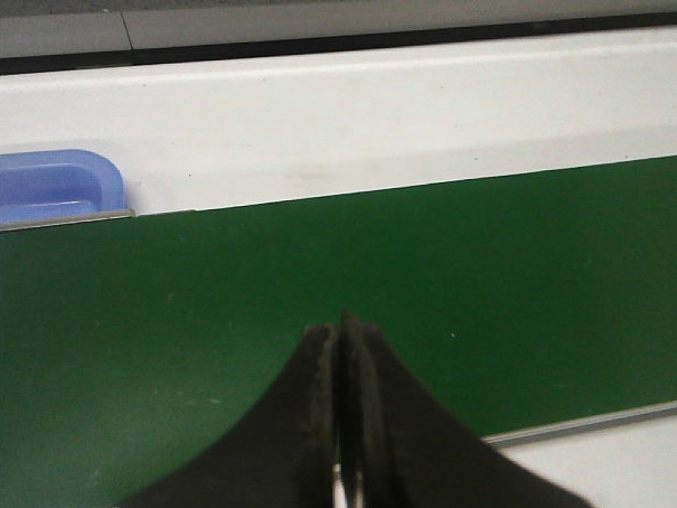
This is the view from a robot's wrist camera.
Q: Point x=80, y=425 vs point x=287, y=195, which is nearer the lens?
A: Point x=80, y=425
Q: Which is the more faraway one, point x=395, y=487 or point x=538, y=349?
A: Point x=538, y=349
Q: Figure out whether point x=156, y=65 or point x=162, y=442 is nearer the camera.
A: Point x=162, y=442
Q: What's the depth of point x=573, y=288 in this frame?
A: 312 mm
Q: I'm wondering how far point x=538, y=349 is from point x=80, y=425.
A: 231 mm
